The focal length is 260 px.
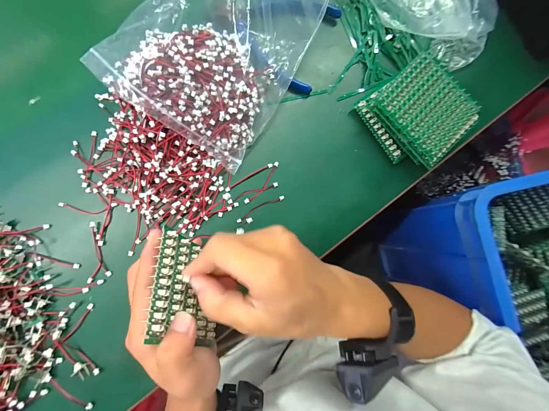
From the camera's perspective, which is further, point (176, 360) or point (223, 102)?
point (223, 102)

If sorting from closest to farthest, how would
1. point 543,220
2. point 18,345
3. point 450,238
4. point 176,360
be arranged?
point 176,360
point 18,345
point 450,238
point 543,220

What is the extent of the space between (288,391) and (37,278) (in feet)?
0.954

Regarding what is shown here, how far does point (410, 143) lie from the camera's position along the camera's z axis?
27.9 centimetres

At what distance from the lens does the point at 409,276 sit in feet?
1.953

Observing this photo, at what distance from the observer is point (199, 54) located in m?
0.238

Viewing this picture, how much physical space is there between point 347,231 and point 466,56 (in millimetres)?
260

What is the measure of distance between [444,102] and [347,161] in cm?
11.5

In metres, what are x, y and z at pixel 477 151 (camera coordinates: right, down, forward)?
(0.539, -0.145, 0.695)

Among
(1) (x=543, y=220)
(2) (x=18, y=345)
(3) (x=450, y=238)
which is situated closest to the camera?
(2) (x=18, y=345)

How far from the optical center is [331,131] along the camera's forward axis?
1.003ft

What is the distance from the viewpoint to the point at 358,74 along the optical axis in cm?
30.9

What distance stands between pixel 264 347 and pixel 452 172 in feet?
2.017

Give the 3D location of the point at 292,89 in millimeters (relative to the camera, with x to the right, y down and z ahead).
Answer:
(21, -133, 299)

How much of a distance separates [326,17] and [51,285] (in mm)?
413

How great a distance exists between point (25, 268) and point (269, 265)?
0.261 meters

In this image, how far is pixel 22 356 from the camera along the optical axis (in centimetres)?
24.2

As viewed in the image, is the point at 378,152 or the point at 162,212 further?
the point at 378,152

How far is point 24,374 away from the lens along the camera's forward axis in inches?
9.53

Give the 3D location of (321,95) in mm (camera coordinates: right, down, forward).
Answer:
(54, -127, 303)

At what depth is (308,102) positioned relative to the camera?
30.5cm

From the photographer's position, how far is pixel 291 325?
0.569ft

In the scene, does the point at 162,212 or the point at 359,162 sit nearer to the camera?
the point at 162,212
